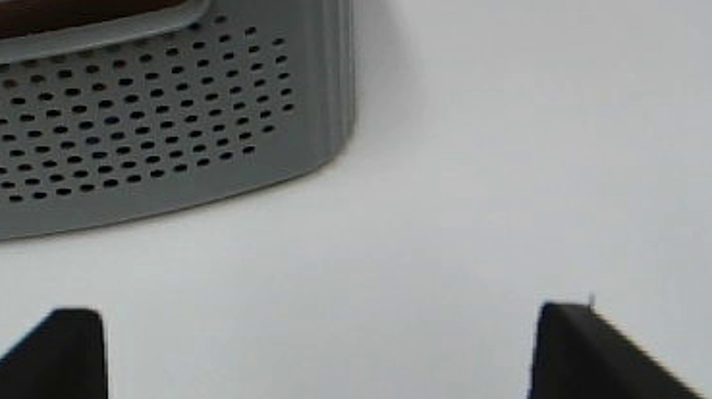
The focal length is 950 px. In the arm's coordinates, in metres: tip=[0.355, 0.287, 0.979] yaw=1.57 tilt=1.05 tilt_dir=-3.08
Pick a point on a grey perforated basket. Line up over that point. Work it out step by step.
Grey perforated basket: pixel (107, 116)
Where the gripper would land: below the picture
Offset right in the picture: about -0.098 m
Offset up in the picture: about 0.193 m
Picture right, in the arm's axes = (cos(yaw), sin(yaw)) = (cos(1.57), sin(1.57)) = (0.001, 1.000)
Picture up, in the arm's axes = (-sin(yaw), cos(yaw)) = (-1.000, 0.001)
Move = offset right * picture right + offset up * picture up = -0.098 * (0.001, 1.000) + 0.193 * (-1.000, 0.001) = (-0.193, -0.098) m
New position = tip + move = (0.355, 0.287) + (-0.193, -0.098) = (0.162, 0.189) m
Distance to move = sqrt((-0.193)^2 + (-0.098)^2) = 0.216 m
Lined up before moving (within 0.02 m)? 0.216 >= 0.02, so no
